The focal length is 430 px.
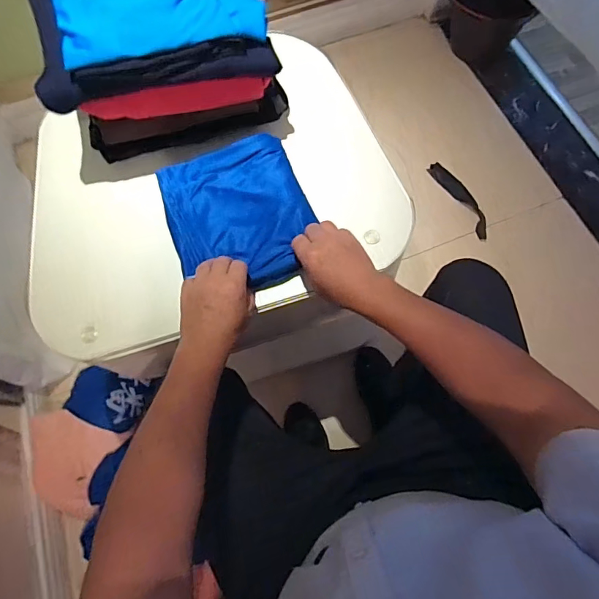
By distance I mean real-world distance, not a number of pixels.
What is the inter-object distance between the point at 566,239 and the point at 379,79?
875mm

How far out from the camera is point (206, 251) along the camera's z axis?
64.1 cm

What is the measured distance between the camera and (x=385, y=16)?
5.012 ft

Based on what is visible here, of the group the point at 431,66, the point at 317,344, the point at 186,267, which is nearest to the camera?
the point at 186,267

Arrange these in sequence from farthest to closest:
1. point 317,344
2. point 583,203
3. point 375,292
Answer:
point 583,203
point 317,344
point 375,292

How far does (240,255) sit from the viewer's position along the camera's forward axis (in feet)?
2.11

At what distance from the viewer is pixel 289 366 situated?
1119mm

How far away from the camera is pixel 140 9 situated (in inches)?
21.98

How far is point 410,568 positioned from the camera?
32.4cm

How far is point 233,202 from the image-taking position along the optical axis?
2.148ft

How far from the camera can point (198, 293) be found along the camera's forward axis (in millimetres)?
555

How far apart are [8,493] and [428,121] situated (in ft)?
5.04

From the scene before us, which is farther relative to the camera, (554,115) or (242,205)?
(554,115)

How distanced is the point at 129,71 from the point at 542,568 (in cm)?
67.4

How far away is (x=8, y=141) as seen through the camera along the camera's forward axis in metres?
1.41

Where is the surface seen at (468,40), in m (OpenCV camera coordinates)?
(0.612, -0.941, 1.447)

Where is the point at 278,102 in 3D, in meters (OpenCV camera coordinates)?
(-0.035, -0.335, 0.705)

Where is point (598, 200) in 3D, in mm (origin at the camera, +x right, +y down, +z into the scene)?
(902, -299, 1212)

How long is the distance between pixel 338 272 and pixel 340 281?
0.44 inches

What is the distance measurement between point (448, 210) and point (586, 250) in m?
0.42

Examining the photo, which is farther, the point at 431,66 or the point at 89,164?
the point at 431,66

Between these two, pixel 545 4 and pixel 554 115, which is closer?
pixel 545 4

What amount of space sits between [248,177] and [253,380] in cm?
60.7
